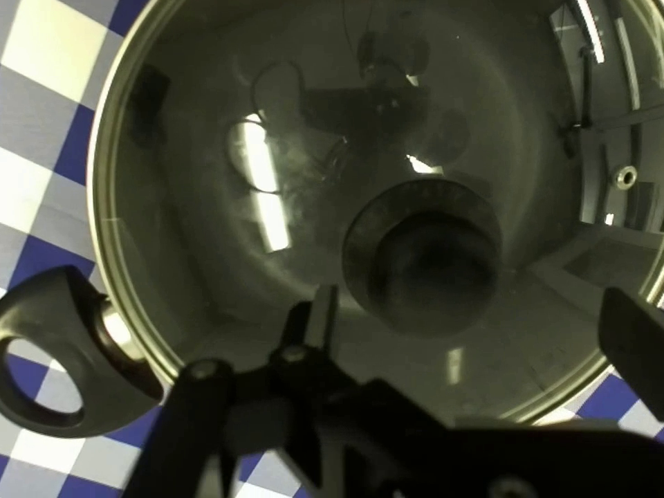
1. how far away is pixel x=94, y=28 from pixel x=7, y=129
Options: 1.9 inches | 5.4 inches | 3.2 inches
3.2 inches
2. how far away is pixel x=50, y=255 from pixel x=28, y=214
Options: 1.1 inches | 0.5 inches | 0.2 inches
1.1 inches
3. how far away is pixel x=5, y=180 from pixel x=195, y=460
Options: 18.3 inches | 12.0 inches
12.0 inches
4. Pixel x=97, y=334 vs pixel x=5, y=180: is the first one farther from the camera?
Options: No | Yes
No
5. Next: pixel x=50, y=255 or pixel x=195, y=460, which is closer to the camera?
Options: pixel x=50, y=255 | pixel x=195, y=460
pixel x=195, y=460
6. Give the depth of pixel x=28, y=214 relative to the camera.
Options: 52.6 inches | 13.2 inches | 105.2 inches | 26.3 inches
13.2 inches
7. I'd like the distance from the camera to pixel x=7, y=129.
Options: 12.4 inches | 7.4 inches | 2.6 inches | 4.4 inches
12.4 inches
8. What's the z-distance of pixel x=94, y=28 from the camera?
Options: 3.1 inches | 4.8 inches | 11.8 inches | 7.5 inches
11.8 inches
